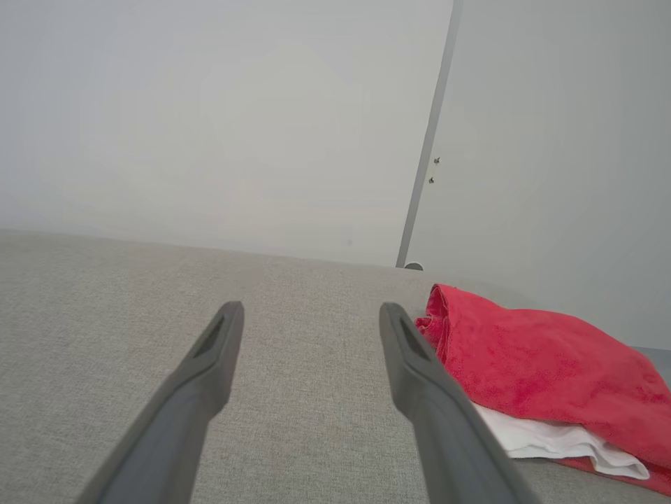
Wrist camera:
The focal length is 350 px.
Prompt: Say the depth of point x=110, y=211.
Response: Roughly 62.7 centimeters

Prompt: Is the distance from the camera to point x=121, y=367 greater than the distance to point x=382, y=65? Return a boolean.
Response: False

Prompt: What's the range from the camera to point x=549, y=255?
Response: Roughly 77.8 centimeters

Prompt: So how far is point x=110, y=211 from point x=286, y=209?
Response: Roughly 34.1 centimeters

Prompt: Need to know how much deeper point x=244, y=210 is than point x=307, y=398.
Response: Roughly 39.6 centimeters

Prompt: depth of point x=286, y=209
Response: Roughly 66.1 centimeters

